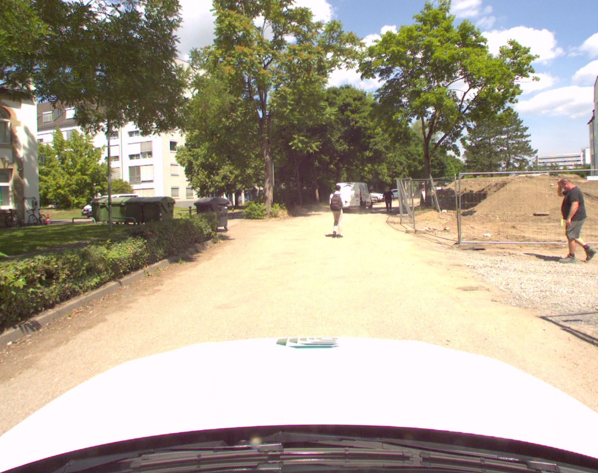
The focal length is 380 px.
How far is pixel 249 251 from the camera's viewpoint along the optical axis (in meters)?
10.4

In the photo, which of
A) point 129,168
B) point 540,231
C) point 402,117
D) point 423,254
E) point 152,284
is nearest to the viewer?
point 152,284

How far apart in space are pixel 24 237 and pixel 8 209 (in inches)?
432

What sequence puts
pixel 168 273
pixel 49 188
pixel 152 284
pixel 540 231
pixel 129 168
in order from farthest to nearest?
pixel 129 168, pixel 49 188, pixel 540 231, pixel 168 273, pixel 152 284

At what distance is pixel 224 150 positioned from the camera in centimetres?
2082

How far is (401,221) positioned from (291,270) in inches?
417

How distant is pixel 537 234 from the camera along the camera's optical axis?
12.1 m

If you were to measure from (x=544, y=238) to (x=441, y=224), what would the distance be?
519 cm

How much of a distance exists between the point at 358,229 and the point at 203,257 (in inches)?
306

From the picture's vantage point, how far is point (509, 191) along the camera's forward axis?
19566mm

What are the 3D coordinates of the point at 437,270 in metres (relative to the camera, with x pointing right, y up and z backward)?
(2.71, -0.64, -7.50)

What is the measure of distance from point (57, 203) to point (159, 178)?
1182cm

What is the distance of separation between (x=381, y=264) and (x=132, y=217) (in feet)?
46.0

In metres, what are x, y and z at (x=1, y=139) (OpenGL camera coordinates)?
(-16.97, 5.48, -21.47)

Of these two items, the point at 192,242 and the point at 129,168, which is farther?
the point at 129,168

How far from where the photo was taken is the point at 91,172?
37229 mm

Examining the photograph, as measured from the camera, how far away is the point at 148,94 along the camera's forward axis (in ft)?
21.5

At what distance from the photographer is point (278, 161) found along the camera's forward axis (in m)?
22.9

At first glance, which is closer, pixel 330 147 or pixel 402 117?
pixel 402 117

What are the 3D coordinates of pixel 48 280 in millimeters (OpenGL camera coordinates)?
(-3216, -541, -5035)

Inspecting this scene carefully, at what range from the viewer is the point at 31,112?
22.0 metres

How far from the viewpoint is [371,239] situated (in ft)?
40.9

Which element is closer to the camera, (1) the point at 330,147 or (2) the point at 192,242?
(2) the point at 192,242
